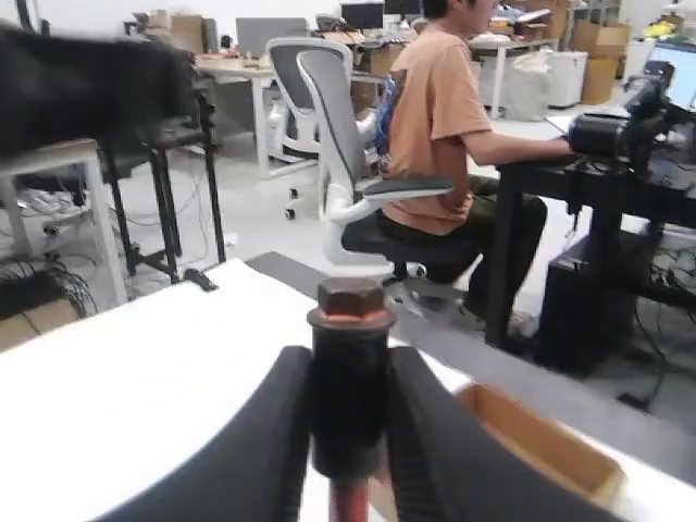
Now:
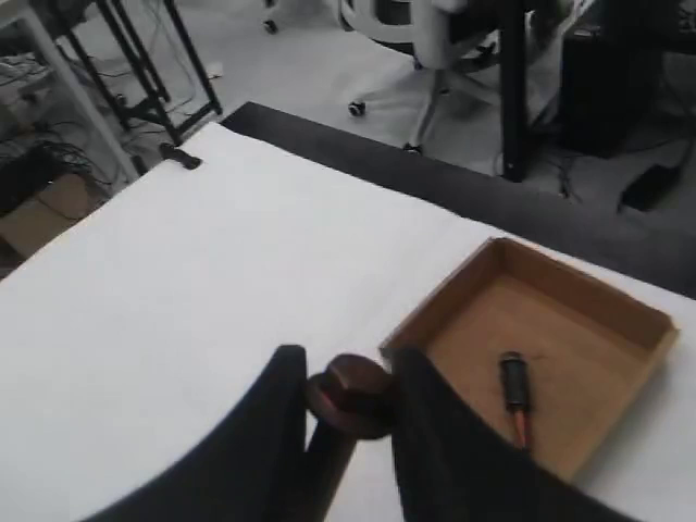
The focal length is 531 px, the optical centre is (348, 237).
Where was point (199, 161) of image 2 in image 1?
[215, 286]
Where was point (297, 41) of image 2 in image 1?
[310, 229]
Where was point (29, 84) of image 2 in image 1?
[56, 220]
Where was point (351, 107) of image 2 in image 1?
hidden
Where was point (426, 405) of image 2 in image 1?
on the gripper
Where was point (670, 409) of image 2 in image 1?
out of view
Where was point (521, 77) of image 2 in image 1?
[506, 288]
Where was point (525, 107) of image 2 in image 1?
[508, 316]
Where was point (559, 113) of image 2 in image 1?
[539, 330]
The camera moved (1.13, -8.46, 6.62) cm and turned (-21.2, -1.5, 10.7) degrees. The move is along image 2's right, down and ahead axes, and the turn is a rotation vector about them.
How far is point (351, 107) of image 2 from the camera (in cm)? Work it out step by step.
Match in image 1: hidden, so can't triangulate
Estimated depth: about 203.2 cm
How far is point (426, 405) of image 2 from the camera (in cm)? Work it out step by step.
Match in image 1: it moves with the camera, so can't triangulate
Estimated depth: about 8.9 cm
